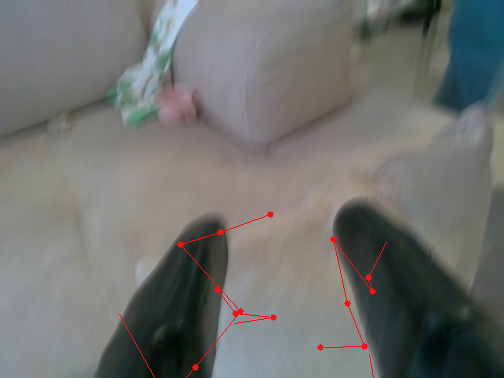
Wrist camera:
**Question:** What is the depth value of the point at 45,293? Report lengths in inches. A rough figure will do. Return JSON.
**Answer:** {"value_in": 14}

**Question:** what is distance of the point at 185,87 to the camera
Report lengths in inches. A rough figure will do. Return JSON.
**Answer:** {"value_in": 24}

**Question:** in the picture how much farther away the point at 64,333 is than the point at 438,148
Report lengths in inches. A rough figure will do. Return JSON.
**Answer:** {"value_in": 4}

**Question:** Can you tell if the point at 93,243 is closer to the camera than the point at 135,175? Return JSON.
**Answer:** {"value": true}

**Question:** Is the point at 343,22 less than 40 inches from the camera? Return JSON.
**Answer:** {"value": true}

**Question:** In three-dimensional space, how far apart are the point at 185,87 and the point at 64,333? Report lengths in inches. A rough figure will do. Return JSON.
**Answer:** {"value_in": 18}

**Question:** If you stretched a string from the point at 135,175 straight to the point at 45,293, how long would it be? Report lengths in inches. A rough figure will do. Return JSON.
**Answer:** {"value_in": 8}

